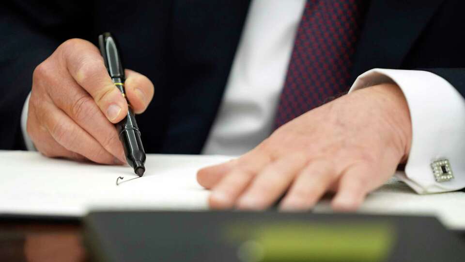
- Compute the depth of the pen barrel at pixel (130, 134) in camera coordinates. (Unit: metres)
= 0.671
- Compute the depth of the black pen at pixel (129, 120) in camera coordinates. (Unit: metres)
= 0.684
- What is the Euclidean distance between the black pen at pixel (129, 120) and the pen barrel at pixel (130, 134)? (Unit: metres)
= 0.017
